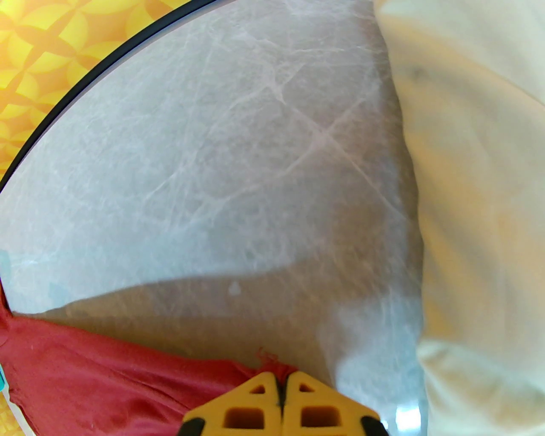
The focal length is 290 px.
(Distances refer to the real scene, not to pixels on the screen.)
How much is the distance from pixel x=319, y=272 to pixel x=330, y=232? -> About 0.017 m, straight-line.
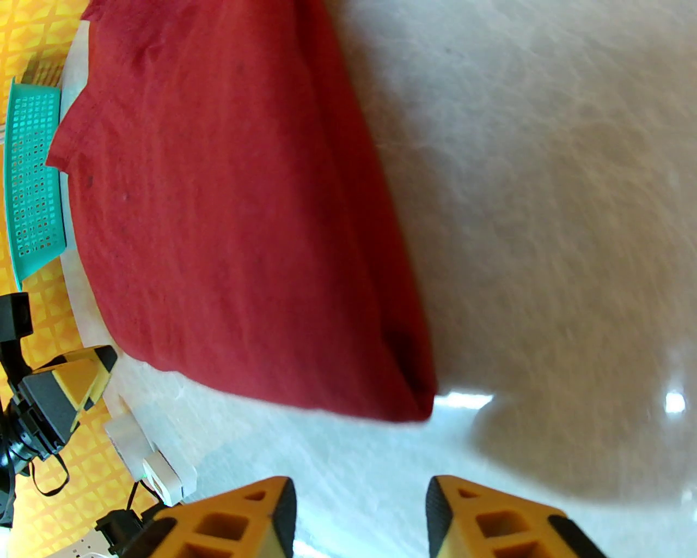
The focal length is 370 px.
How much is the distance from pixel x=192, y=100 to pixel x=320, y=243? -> About 0.080 m, straight-line.
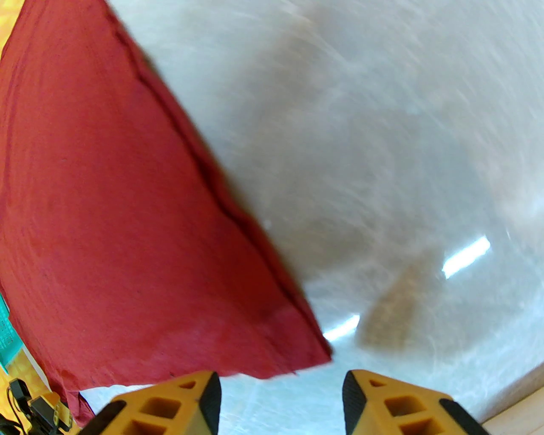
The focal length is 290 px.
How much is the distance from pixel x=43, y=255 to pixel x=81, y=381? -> About 0.154 m, straight-line.
